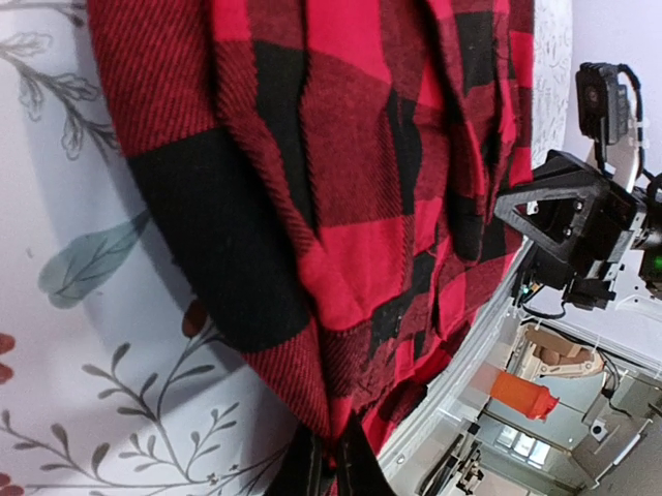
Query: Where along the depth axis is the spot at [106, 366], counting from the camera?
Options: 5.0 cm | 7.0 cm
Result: 7.0 cm
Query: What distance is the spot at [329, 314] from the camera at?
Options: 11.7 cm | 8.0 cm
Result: 8.0 cm
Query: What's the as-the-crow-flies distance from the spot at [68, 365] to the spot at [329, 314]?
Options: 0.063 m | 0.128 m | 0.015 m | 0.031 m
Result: 0.063 m
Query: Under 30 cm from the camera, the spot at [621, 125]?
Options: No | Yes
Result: Yes
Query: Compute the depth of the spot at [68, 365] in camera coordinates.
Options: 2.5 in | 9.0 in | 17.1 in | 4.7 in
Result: 2.5 in
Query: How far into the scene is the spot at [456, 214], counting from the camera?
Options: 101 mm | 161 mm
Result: 161 mm
